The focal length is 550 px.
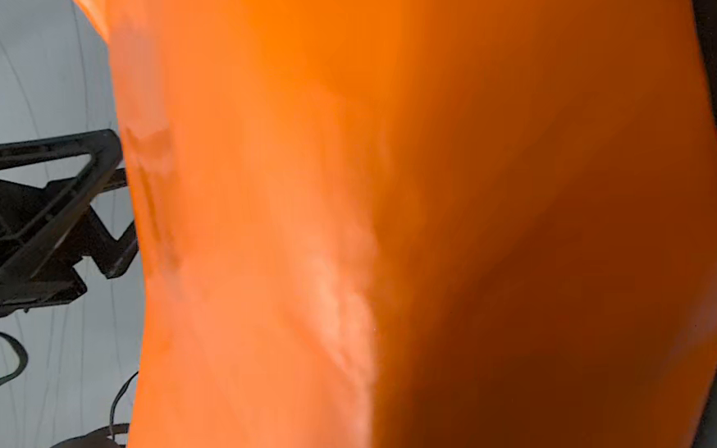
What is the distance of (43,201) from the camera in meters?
0.33

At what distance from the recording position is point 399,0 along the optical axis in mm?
57

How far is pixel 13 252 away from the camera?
32.2 centimetres

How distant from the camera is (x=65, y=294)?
1.246ft

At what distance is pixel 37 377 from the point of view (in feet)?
2.60

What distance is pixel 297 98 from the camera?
0.07 meters

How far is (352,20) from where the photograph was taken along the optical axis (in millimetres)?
59
